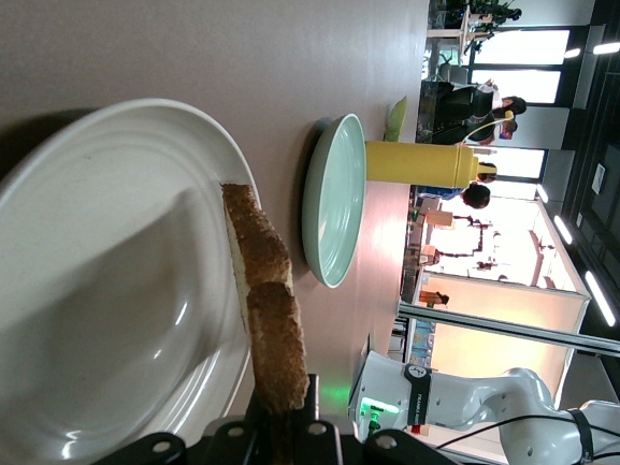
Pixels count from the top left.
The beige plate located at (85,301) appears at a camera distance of 170 mm.
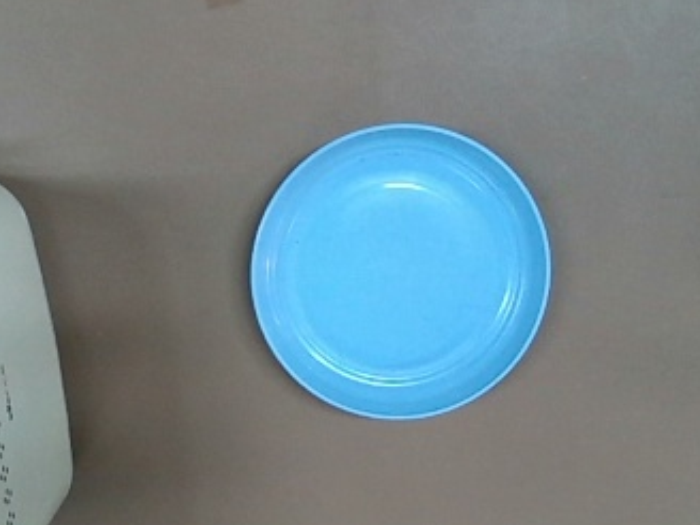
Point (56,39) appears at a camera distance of 538 mm.
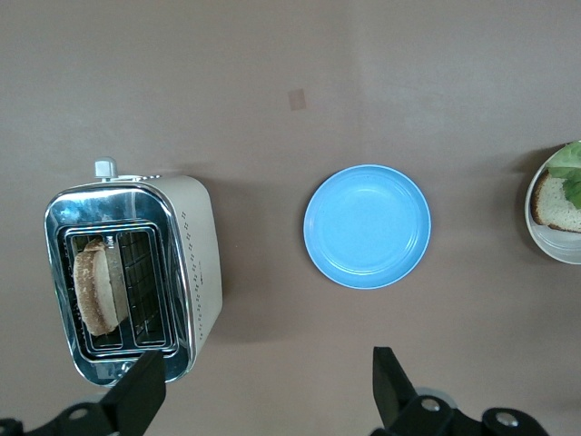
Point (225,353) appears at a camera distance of 616 mm.
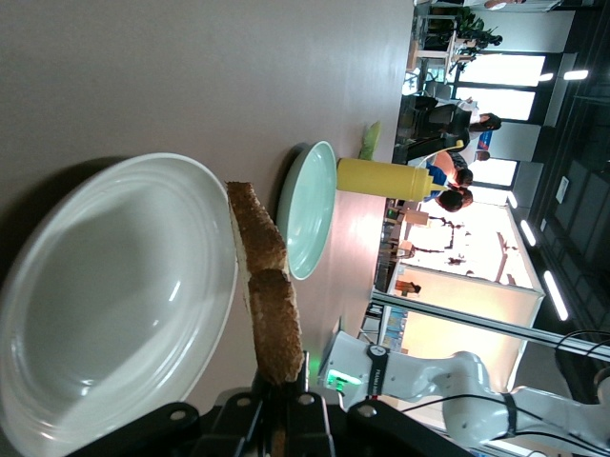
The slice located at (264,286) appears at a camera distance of 139 mm.
